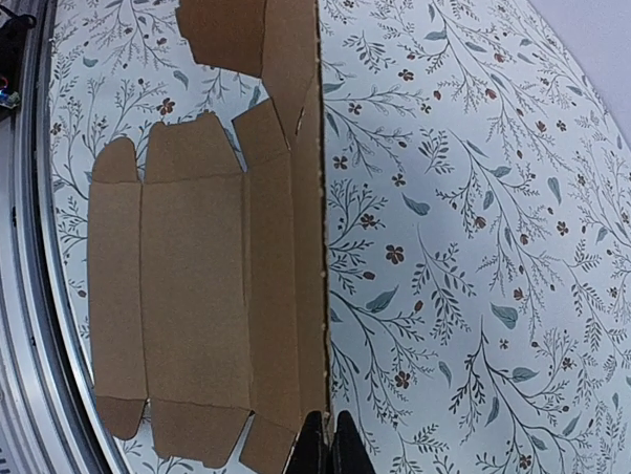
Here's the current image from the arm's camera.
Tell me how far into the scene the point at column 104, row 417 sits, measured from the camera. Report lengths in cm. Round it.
Looks like 23 cm.
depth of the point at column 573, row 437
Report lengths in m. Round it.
The point at column 573, row 437 sits about 0.26 m away.
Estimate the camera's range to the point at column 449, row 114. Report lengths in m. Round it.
Looks like 0.34 m.
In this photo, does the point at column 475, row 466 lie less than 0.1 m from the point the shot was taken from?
no
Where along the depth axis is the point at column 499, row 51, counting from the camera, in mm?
Looks like 381 mm.
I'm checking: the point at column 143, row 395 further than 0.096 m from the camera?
yes
